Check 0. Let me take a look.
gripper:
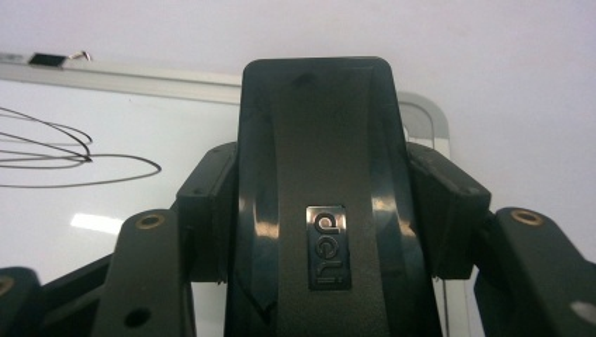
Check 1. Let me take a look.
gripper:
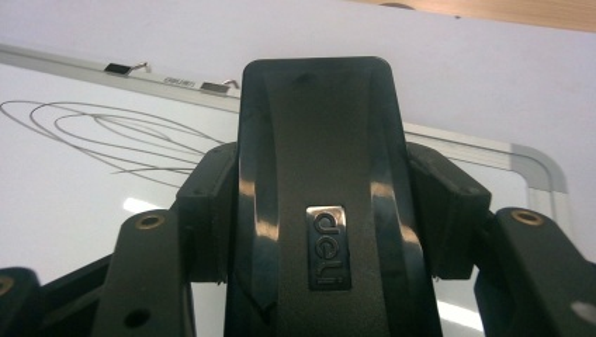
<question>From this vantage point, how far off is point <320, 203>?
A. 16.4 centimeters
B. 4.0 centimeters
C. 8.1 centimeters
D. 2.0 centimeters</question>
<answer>C. 8.1 centimeters</answer>
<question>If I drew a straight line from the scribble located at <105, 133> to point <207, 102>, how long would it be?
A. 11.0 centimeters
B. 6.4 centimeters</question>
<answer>B. 6.4 centimeters</answer>
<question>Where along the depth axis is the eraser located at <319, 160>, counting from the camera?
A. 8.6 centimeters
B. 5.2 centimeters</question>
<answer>A. 8.6 centimeters</answer>
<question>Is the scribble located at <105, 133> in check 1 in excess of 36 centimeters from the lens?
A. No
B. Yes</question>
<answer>A. No</answer>
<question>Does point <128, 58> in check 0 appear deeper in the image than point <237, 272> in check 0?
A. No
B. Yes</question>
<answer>B. Yes</answer>
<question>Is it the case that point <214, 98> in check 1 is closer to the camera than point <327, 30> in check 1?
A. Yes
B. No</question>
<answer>A. Yes</answer>
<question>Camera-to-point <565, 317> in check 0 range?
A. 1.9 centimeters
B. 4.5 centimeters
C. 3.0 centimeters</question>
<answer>B. 4.5 centimeters</answer>
